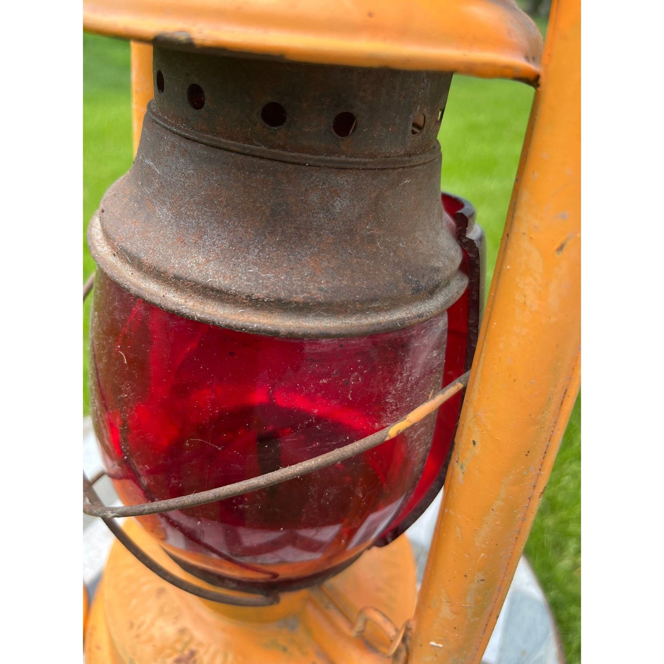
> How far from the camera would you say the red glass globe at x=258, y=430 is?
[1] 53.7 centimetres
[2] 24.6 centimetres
2
